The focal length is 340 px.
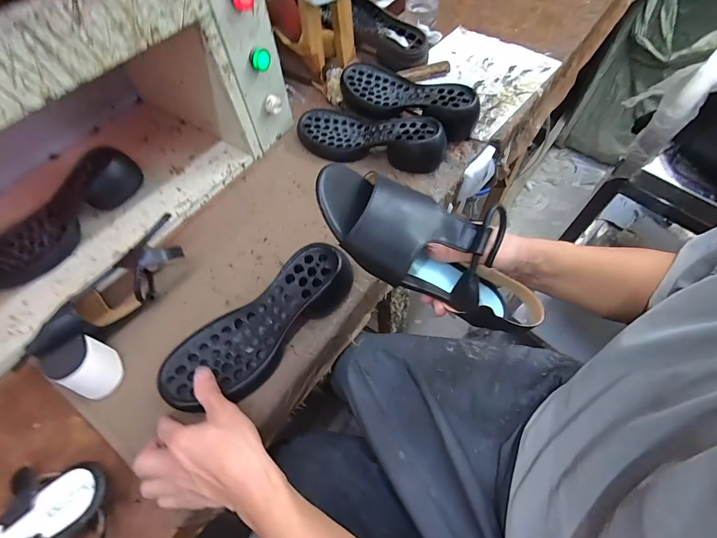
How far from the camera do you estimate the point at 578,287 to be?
370 millimetres

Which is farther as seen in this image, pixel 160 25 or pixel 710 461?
pixel 160 25

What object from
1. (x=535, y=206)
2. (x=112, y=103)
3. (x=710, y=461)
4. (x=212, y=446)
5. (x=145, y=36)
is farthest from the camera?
(x=535, y=206)

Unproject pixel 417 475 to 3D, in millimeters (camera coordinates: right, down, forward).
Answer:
(71, 249, 414)

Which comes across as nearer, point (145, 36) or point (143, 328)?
point (145, 36)

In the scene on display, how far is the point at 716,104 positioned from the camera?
474 millimetres

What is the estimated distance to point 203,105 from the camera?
1.783 feet

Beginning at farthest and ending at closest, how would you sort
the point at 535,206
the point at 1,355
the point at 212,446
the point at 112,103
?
the point at 535,206, the point at 112,103, the point at 1,355, the point at 212,446

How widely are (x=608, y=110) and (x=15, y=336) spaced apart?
1.83m

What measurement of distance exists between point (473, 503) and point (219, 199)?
0.54 m

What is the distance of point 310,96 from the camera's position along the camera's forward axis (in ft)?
2.14

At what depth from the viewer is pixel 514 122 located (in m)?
0.60

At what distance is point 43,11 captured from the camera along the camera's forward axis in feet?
0.98

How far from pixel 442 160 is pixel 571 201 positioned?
1075 millimetres

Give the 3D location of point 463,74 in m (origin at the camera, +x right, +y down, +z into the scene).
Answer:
(0.204, -0.376, 0.666)

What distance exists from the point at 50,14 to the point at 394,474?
22.89 inches

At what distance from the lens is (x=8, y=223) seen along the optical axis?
1.755ft

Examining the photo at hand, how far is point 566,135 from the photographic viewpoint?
1405 mm

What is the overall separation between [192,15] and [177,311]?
35.4cm

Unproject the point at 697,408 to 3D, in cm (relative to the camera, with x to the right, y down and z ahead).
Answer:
(21.7, 8.9, 22.0)

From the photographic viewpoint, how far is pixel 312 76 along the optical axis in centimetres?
67.0

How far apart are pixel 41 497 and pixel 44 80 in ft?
1.27

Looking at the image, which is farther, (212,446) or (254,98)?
(254,98)
